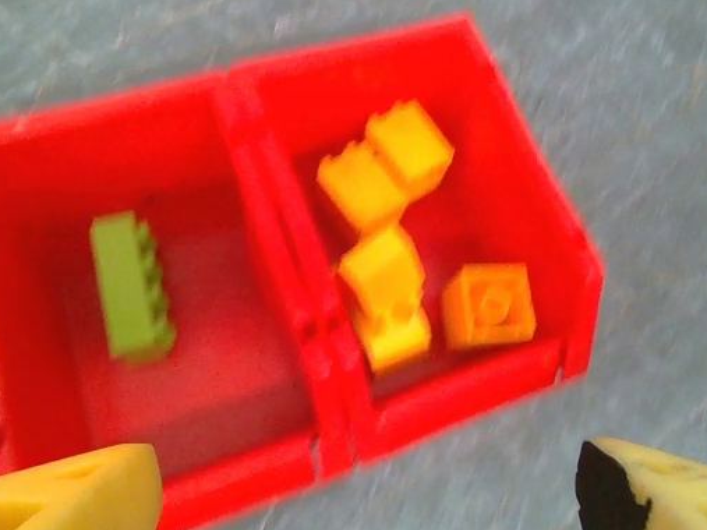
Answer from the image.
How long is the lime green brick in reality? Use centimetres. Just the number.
7.1
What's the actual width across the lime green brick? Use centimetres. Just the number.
2.8
